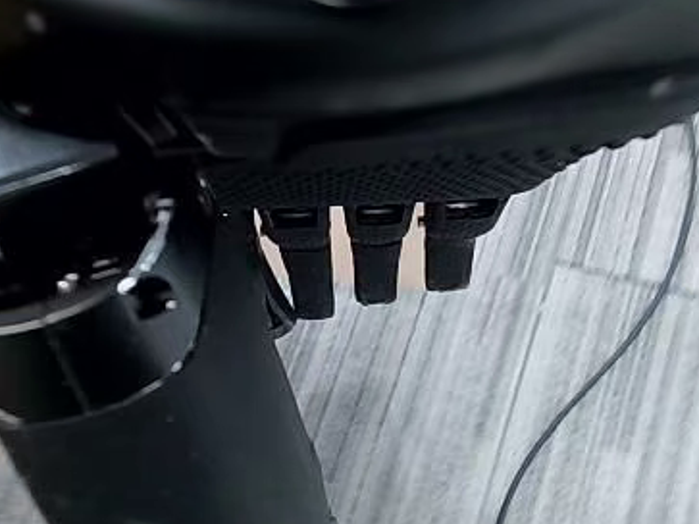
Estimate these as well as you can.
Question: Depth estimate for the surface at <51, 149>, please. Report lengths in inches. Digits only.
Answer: 2.5

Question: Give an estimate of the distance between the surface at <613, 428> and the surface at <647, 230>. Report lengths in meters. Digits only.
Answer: 0.208

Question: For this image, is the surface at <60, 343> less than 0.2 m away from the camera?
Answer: Yes

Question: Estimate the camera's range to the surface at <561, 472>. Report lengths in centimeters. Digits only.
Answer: 51.7

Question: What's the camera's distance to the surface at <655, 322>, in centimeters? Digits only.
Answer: 57.7

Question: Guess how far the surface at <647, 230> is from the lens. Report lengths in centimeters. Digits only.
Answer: 61.9

